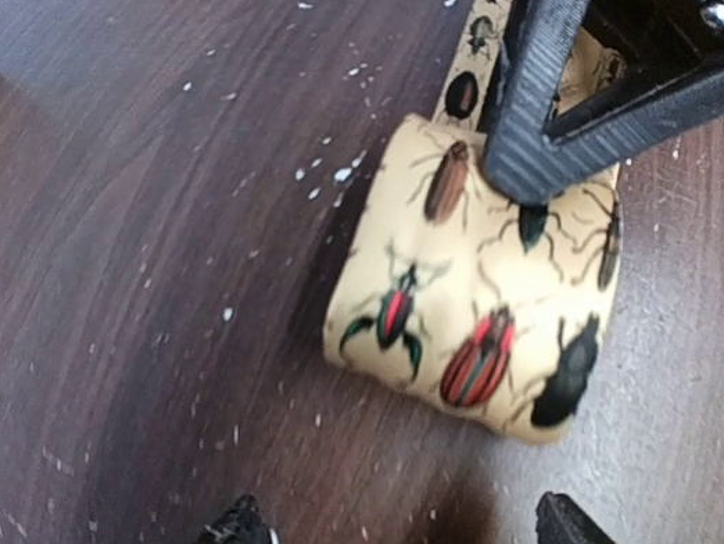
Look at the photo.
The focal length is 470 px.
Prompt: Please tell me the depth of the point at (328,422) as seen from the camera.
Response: about 13.3 cm

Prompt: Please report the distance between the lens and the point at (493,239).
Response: about 9.3 cm

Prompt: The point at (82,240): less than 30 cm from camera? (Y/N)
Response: Y

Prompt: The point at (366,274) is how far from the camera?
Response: about 9.5 cm

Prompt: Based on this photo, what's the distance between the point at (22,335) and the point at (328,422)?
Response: about 13.5 cm

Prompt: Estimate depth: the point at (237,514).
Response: about 8.2 cm

